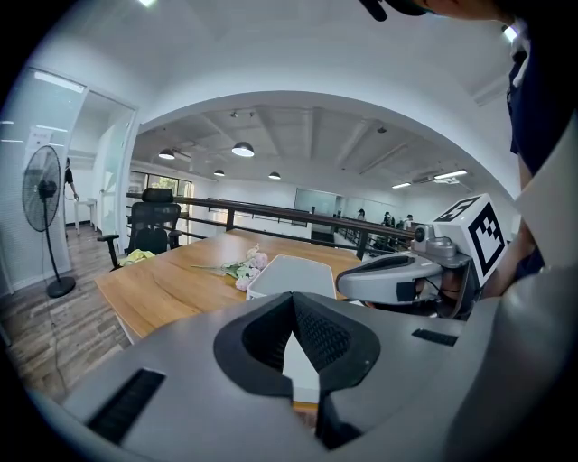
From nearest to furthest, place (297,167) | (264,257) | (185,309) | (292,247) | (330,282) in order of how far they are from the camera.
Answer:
(185,309) < (330,282) < (264,257) < (292,247) < (297,167)

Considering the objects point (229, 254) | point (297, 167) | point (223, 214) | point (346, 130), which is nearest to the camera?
point (229, 254)

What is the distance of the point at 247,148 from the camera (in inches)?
109.66

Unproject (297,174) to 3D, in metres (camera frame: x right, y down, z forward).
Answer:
(0.337, -2.346, 5.725)

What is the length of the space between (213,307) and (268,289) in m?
0.15

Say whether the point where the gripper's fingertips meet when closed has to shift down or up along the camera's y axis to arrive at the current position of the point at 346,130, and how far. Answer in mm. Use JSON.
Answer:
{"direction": "up", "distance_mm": 2907}

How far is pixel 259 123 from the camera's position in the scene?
3.59 m

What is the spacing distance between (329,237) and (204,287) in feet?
18.31

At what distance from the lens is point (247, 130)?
4043 millimetres

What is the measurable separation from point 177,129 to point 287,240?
19.004 ft

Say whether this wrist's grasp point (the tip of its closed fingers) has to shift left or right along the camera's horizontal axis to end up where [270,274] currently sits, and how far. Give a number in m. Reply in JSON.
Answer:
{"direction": "left", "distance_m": 0.063}

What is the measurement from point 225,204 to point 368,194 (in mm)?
6008

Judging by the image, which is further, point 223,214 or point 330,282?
point 223,214

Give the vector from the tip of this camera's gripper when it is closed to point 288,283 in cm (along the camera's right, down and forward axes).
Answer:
(-1.1, 9.4, 23.6)

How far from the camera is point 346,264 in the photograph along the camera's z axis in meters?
0.77

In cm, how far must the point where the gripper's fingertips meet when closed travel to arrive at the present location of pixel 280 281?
25.4

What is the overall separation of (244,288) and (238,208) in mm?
1010

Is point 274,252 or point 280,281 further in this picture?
point 274,252

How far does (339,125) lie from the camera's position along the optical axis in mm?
3184

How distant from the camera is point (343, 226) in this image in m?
1.13

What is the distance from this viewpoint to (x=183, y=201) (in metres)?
1.29

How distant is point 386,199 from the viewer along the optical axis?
5406 mm

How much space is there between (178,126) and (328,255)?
5.93 m

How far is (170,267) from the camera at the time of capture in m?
0.39

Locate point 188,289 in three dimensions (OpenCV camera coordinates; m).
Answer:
(-0.294, 0.178, 0.323)

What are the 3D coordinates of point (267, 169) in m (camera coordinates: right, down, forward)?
(-0.995, -2.667, 5.833)
